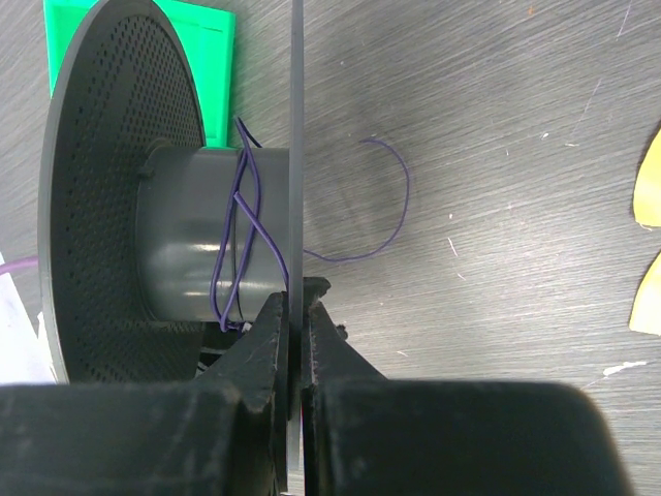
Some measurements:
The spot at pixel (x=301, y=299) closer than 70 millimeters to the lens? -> No.
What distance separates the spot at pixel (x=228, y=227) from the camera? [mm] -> About 164 millimeters.
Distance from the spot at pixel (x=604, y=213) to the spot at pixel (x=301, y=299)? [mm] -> About 283 millimeters.
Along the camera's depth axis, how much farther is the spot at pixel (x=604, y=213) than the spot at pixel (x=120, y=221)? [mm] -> About 169 millimeters.
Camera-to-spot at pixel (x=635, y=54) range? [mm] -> About 284 millimeters.
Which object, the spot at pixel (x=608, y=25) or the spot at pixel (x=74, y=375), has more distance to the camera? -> The spot at pixel (x=608, y=25).
